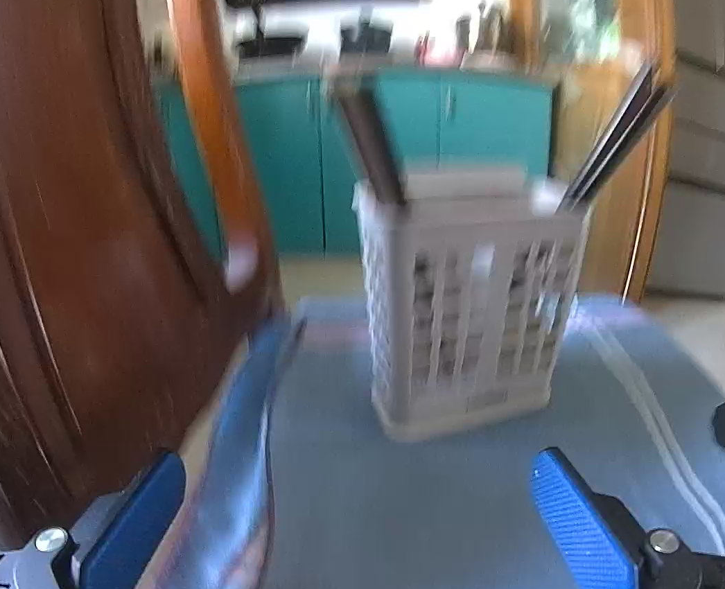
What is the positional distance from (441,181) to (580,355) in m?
0.19

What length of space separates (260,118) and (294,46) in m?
0.36

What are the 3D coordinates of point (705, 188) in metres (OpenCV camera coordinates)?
(1.306, -0.443, 1.201)

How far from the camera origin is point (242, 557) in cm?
17.9

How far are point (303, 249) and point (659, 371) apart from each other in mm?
1388

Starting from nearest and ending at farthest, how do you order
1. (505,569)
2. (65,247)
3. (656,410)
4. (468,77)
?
1. (65,247)
2. (505,569)
3. (656,410)
4. (468,77)

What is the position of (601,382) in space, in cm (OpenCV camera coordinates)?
(19.2, 6.7, 29.8)

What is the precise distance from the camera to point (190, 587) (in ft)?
0.53

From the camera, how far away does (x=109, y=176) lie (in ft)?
0.53

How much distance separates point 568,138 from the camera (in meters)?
1.27

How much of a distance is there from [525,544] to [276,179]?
1.44 meters

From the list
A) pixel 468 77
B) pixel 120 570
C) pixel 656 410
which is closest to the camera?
pixel 120 570

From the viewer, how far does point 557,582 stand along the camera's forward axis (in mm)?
162

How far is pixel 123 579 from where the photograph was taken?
0.207ft

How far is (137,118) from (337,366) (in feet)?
0.76

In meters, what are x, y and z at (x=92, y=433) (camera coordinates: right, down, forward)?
(-0.100, 0.049, 0.128)

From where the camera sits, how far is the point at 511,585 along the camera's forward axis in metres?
0.17

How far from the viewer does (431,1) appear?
1.54 meters

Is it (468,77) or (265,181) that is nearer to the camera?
(468,77)

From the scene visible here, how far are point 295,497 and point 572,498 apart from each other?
0.17 meters

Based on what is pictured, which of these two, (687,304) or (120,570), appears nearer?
(120,570)

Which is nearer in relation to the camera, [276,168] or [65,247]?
[65,247]

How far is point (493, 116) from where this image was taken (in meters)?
1.34
